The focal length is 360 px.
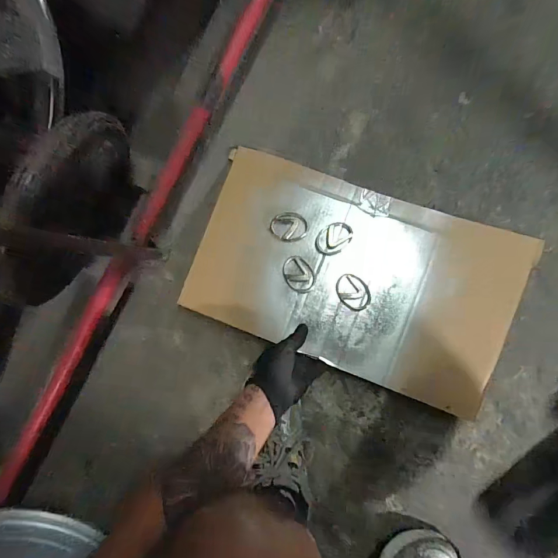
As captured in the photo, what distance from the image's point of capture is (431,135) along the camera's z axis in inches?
23.06

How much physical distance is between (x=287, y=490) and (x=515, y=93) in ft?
2.295

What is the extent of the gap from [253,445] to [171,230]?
0.392 metres

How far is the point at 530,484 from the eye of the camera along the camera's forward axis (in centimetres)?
24.4

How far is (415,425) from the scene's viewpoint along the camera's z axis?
600 millimetres

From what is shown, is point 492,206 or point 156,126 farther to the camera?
point 156,126

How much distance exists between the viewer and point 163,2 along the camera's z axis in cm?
62.9

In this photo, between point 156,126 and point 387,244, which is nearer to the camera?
point 387,244

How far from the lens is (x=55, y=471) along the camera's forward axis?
0.663 m

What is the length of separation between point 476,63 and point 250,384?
0.610 meters

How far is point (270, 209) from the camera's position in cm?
60.5

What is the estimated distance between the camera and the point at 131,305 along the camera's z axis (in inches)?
26.12

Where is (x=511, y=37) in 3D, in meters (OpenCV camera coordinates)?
(0.365, -0.379, 0.562)

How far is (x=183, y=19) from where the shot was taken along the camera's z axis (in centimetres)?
64.5

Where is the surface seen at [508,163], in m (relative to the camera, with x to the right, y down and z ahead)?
(0.368, -0.186, 0.575)

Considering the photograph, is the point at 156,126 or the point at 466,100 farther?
the point at 156,126

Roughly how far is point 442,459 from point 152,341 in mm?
545

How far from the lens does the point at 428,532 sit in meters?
0.588

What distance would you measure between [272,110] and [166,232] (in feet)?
0.925

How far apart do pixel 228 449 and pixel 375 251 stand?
1.196 ft

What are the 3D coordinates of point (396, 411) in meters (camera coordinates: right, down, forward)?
(0.199, 0.223, 0.604)
